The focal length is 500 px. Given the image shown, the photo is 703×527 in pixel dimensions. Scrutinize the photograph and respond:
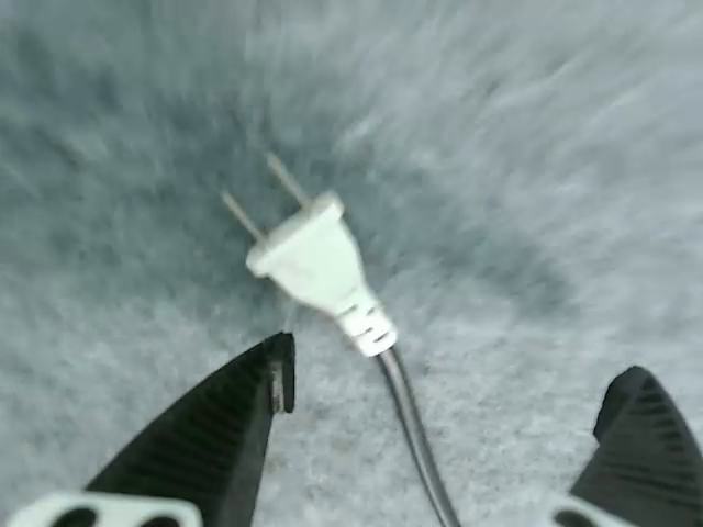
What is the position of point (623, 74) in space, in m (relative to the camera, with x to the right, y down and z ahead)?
(0.062, -0.041, 0.111)

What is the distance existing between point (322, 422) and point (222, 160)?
7.7 centimetres

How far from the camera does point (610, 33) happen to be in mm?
108

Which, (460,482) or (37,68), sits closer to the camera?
(37,68)

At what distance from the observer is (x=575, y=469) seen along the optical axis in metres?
0.15

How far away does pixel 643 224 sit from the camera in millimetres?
122

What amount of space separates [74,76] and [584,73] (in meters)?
0.11

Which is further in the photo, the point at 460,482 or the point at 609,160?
the point at 460,482

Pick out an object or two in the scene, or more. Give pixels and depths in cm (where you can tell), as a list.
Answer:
- plug (313, 258): 11.1 cm
- mat (549, 164): 11.7 cm
- cord (413, 428)

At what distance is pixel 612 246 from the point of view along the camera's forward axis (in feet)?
0.41

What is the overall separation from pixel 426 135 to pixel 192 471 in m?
0.08

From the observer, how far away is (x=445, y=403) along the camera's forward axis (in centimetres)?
14.0

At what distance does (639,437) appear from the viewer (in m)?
0.09

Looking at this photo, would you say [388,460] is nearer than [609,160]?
No

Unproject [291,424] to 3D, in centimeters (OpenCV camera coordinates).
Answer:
(-1.5, 4.7, 14.2)

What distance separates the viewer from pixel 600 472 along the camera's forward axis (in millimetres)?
82

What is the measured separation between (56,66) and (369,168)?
0.237 ft

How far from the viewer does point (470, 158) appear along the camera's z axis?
0.12 m
